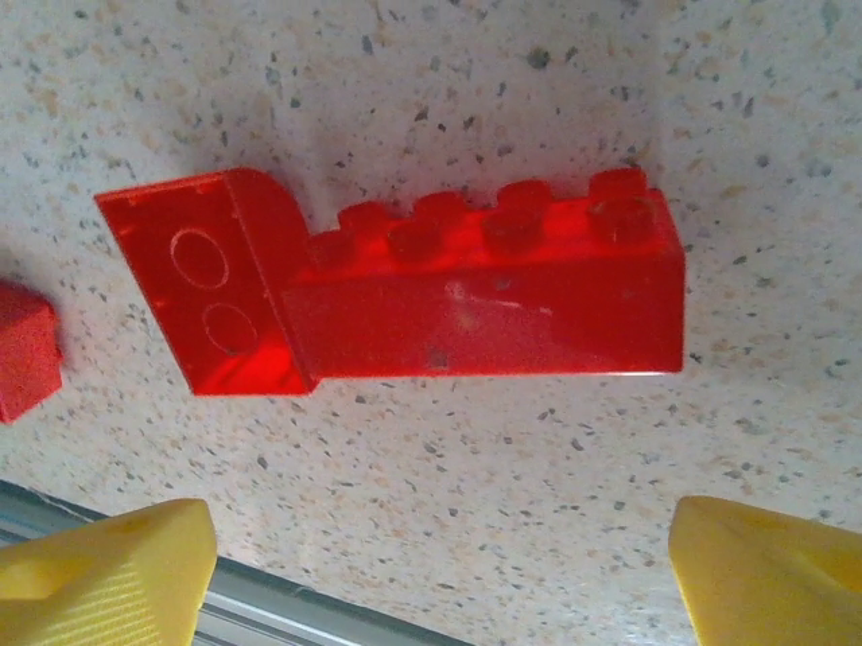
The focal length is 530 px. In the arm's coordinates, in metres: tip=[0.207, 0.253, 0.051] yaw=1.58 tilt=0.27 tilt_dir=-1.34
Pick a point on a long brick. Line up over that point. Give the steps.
Long brick: pixel (485, 288)
Where the gripper would land: (483, 387)
Gap right in the image: about 0.005 m
Gap up in the image: about 0.042 m
Image right, in the arm's axes = (cos(yaw), sin(yaw)) = (cos(1.58), sin(1.58)) = (-0.009, 1.000)
Image up, in the arm's axes = (-sin(yaw), cos(yaw)) = (-1.000, -0.009)
Move = gap right * image right + gap up * image up = 0.005 * (-0.009, 1.000) + 0.042 * (-1.000, -0.009) = (-0.042, 0.005) m
New position = tip + move = (0.207, 0.253) + (-0.042, 0.005) = (0.165, 0.258) m
Length of the move = sqrt((-0.042)^2 + 0.005^2) = 0.042 m
Lined up to begin with (within 0.02 m)? 0.042 >= 0.02, so no
